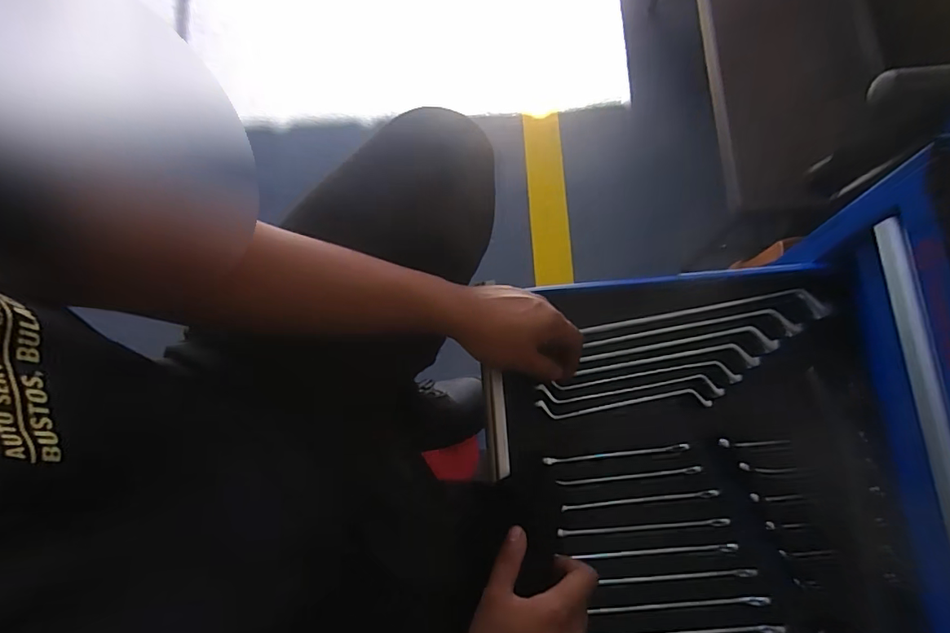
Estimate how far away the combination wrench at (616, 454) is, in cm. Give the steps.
Edges: (544, 463), (689, 448)
Real size across the line of sight ≈ 15.0 cm
Size in pixels = √((689 - 544)² + (463 - 448)²) = 146 px
Focal length ≈ 490 px
Depth = focal length · real size / size in pixels = 490 · 15.0 / 146 = 50.3 cm
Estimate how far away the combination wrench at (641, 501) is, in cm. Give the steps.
Edges: (562, 509), (719, 494)
Real size across the line of sight ≈ 15.9 cm
Size in pixels = √((719 - 562)² + (509 - 494)²) = 158 px
Depth = focal length · real size / size in pixels = 490 · 15.9 / 158 = 49.3 cm
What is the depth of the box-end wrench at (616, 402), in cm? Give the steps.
Edges: (533, 404), (716, 399)
Real size across the line of sight ≈ 19.2 cm
Size in pixels = √((716 - 533)² + (404 - 399)²) = 183 px
Depth = focal length · real size / size in pixels = 490 · 19.2 / 183 = 51.4 cm
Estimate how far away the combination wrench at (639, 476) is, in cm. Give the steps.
Edges: (565, 486), (702, 470)
Real size across the line of sight ≈ 14.0 cm
Size in pixels = √((702 - 565)² + (486 - 470)²) = 138 px
Depth = focal length · real size / size in pixels = 490 · 14.0 / 138 = 49.7 cm
